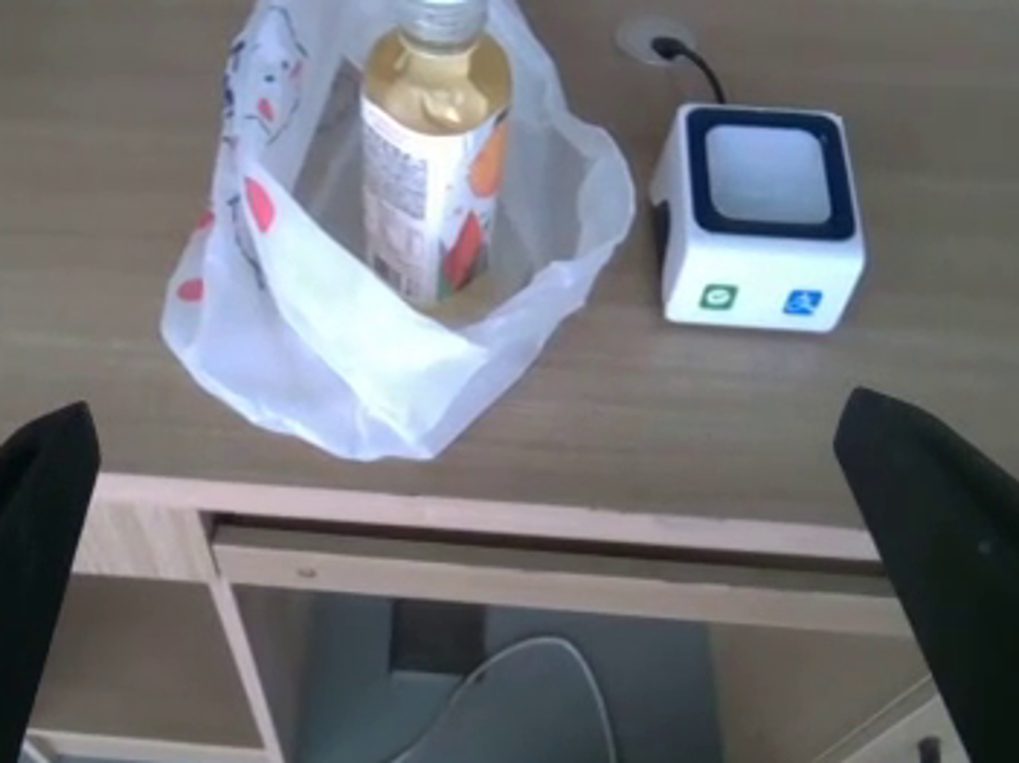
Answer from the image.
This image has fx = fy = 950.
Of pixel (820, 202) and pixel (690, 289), pixel (820, 202) is higher.
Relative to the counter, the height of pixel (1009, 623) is 12.2 inches.
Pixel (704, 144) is 2.6 inches above the counter.
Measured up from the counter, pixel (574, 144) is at 2.0 inches.
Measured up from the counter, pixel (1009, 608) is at 12.2 inches.
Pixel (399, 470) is 0.0 inches above the counter.
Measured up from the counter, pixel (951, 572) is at 12.0 inches.
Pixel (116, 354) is 0.0 inches above the counter.
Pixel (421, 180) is 3.8 inches above the counter.
